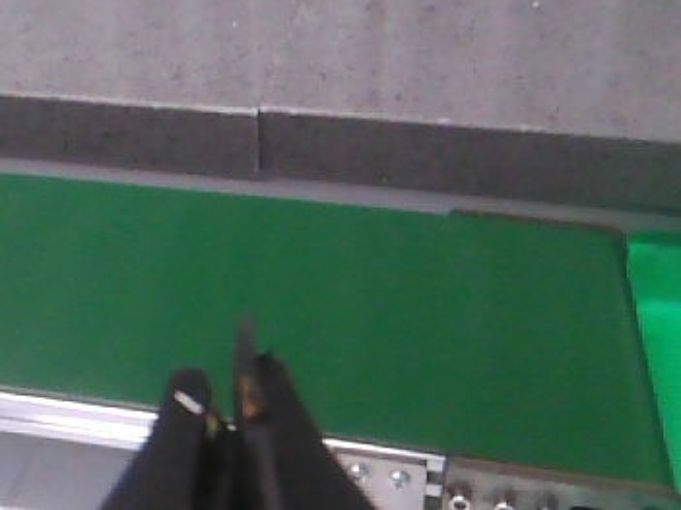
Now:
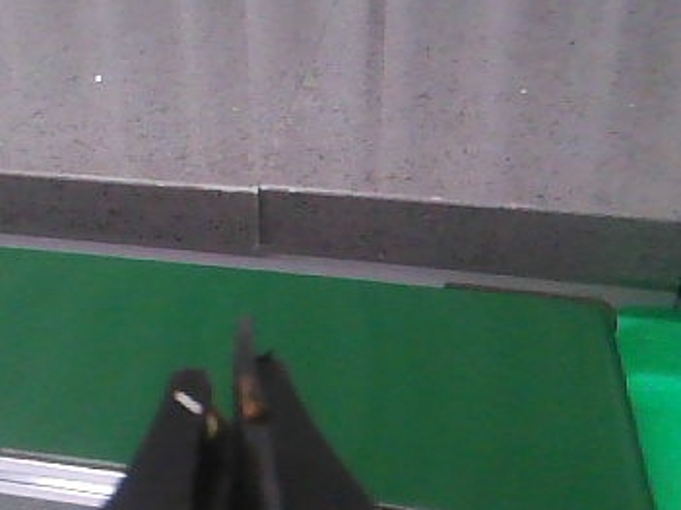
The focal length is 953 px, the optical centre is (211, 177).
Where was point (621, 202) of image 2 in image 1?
[637, 124]
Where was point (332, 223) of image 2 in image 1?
[335, 147]
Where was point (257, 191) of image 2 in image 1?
[256, 112]
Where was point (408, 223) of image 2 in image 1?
[414, 147]
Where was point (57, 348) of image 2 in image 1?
[51, 279]
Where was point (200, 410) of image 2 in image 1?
on the gripper
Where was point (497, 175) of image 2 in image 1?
[508, 95]
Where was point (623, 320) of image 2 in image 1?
[635, 248]
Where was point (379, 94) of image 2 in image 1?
[385, 7]
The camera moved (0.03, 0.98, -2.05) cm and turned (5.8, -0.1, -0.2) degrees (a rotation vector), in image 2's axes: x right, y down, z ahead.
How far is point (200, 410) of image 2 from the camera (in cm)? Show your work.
Same point in image 1: it moves with the camera, so can't triangulate
Depth by eye ~ 9.9 cm
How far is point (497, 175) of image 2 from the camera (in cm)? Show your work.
Same point in image 1: (508, 95)
Lens distortion: small
With the camera's turn undone = (508, 95) rotated by (-5.8, 0.1, 0.2) degrees = (509, 193)
Disparity in y = 193 - 175 = 18 px
Pixels from centre = 193 - 177 = 16 px
Depth = (focal length * move down - pixels from centre * move ahead) / disparity = (953 * 0.98 - 16 * (-2.05)) / 18 = (933.94 - (-32.8)) / 18 = 966.74 / 18 = 53.7 cm
